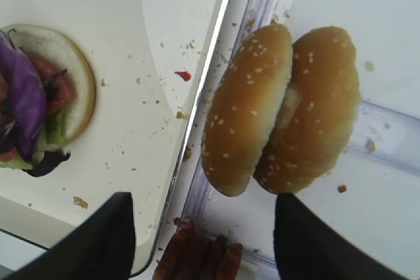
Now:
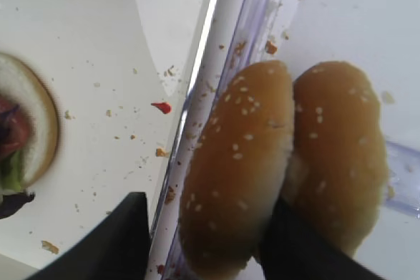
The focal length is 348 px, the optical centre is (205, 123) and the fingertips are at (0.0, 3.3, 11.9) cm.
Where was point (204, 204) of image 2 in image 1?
[225, 118]
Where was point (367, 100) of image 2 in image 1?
[346, 46]
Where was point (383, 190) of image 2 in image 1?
[357, 108]
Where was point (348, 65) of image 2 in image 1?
[334, 27]
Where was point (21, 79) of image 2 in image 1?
[67, 49]
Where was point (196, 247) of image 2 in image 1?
[220, 150]
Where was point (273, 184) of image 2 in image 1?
[276, 99]
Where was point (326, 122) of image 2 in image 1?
[315, 61]
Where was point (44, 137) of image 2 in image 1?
[84, 99]
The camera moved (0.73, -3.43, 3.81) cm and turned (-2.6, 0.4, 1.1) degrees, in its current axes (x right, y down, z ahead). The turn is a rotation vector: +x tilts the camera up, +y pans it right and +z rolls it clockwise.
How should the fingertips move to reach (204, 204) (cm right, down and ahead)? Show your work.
In image 1: (225, 118)
Lens distortion: small
Without the rotation = (225, 118) rotated by (2.6, -0.4, -1.1) degrees = (222, 102)
Disparity in y = 102 − 204 = -102 px
Pixels from centre = 102 − 123 = -21 px
Depth = (focal length × move down − pixels from centre × move ahead) / disparity = (348 × (-3.43) − (-21) × 3.81) / (-102) = (-1193.64 − (-80.01)) / (-102) = -1113.63 / (-102) = 10.9 cm
Right of the camera = (x − centre x) × depth / focal length = (204 − 205) × 10.9 / 348 = 0.0 cm
Down from the camera = (y − centre y) × depth / focal length = (204 − 123) × 10.9 / 348 = 2.5 cm
Offset = (right, down, depth) − fingertips = (0.0, 2.5, 10.9) − (0.0, 3.3, 11.9) = (0.0, -0.8, -1.0) cm
Would closing now pinch that exact spot? maybe
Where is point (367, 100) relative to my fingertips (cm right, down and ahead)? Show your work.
In image 1: (346, 46)
Lens distortion: small
Without the rotation = (346, 46) rotated by (2.6, -0.4, -1.1) degrees = (343, 27)
Disparity in y = 27 − 100 = -73 px
Pixels from centre = 27 − 123 = -96 px
Depth = (focal length × move down − pixels from centre × move ahead) / disparity = (348 × (-3.43) − (-96) × 3.81) / (-73) = (-1193.64 − (-365.76)) / (-73) = -827.88 / (-73) = 11.3 cm
Right of the camera = (x − centre x) × depth / focal length = (367 − 205) × 11.3 / 348 = 5.3 cm
Down from the camera = (y − centre y) × depth / focal length = (100 − 123) × 11.3 / 348 = -0.7 cm
Offset = (right, down, depth) − fingertips = (5.3, -0.7, 11.3) − (0.0, 3.3, 11.9) = (5.3, -4.0, -0.6) cm
Would closing now pinch that exact spot? no
